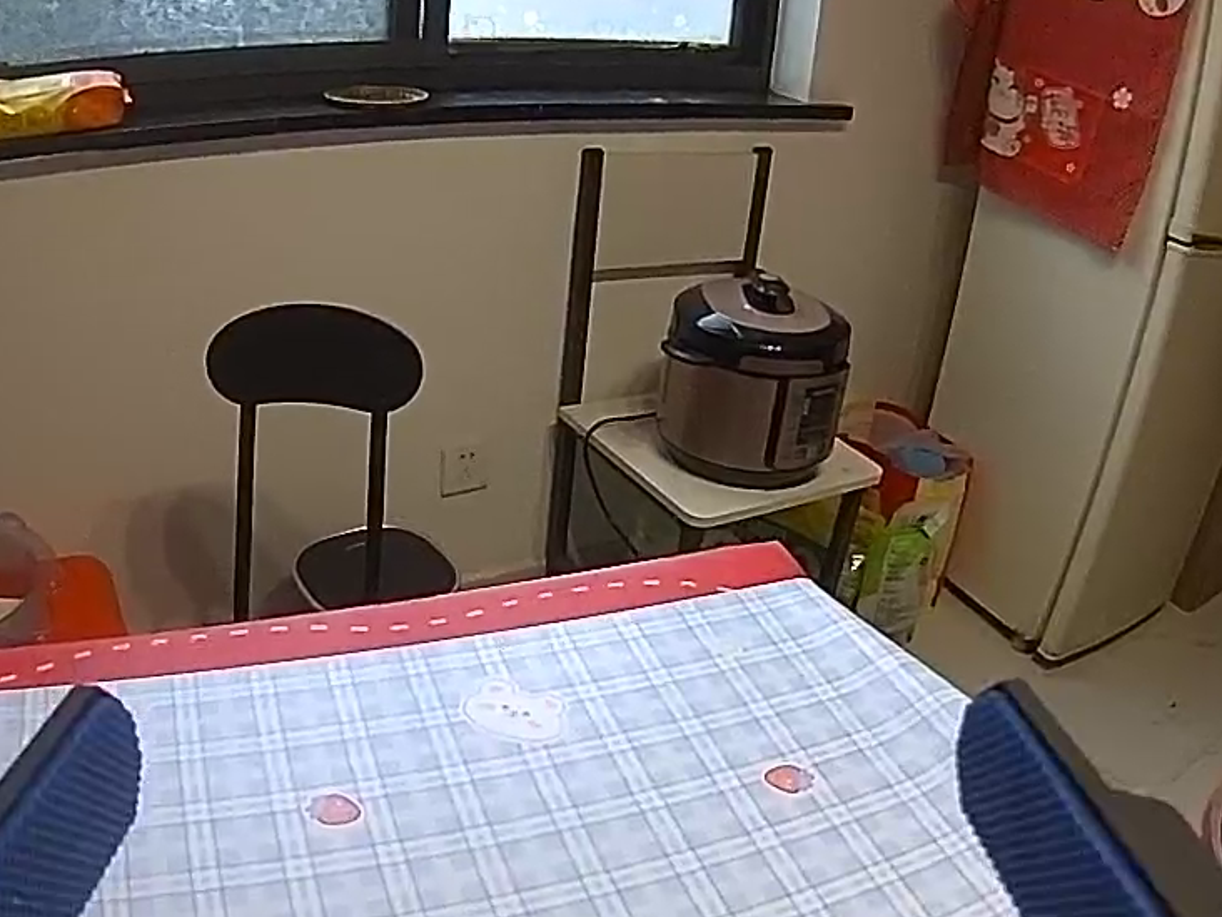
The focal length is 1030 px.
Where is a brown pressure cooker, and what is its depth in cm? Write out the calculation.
Pixel: (750, 354)
Opposite edges: (746, 484), (761, 273)
Size in pixels = √((761 - 746)² + (484 - 273)²) = 212 px
Real size ≈ 30.7 cm
Distance from the camera = focal length · real size / size in pixels = 1030 · 30.7 / 212 = 149.2 cm
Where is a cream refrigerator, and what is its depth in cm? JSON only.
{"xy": [1094, 376], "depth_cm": 158.7}
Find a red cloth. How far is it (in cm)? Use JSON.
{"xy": [1074, 14], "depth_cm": 148.7}
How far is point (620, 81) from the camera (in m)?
1.618
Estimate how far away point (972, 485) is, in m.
1.894
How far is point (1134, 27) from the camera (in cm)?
138.4
